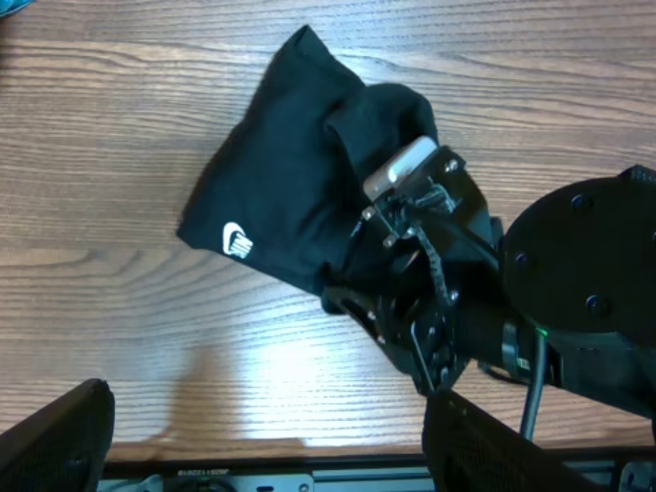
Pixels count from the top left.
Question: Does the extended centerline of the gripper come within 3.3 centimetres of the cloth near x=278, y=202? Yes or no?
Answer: No.

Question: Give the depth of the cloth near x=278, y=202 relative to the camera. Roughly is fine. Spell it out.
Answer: Thirty-three centimetres.

